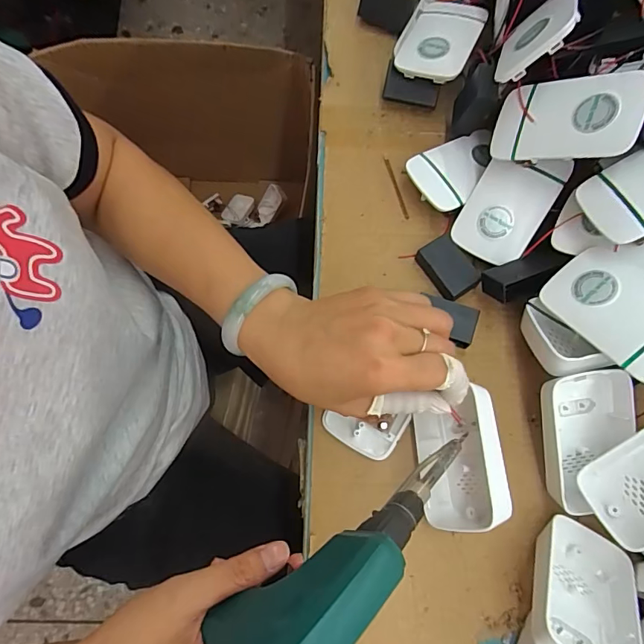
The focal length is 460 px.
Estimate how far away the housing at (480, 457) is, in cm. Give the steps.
Endpoints: (469, 384), (496, 527)
True span ≈ 10.1 cm
Span in pixels = √((496 - 469)² + (527 - 384)²) = 146 px
Depth = focal length × true span / span in pixels = 460 × 10.1 / 146 = 31.8 cm
